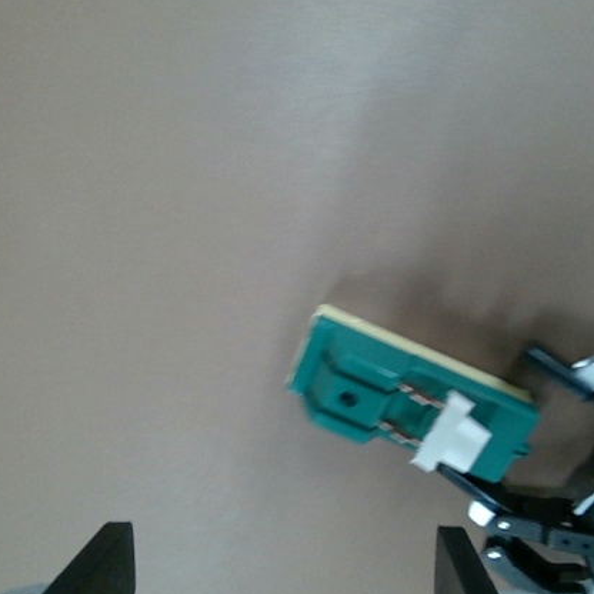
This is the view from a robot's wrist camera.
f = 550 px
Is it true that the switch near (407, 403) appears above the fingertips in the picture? Yes.
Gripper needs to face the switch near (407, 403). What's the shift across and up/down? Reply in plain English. Adjust 2.0 in right and 0.7 in up.
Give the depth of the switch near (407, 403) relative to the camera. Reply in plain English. 10.5 in from the camera.
